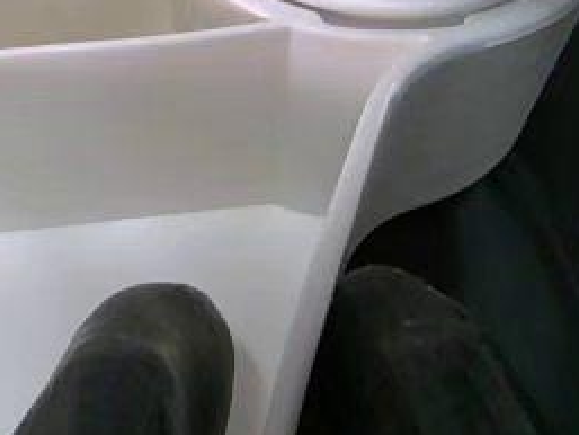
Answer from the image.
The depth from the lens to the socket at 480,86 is 11.6 centimeters.
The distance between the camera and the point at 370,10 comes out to 11.0 centimeters.
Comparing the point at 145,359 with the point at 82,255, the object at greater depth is the point at 82,255.
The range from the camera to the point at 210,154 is 12.8 centimeters.
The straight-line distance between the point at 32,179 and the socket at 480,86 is 6.3 centimeters.
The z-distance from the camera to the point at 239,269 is 13.1 centimeters.
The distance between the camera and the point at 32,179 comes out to 13.1 centimeters.
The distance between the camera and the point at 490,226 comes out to 13.7 centimeters.
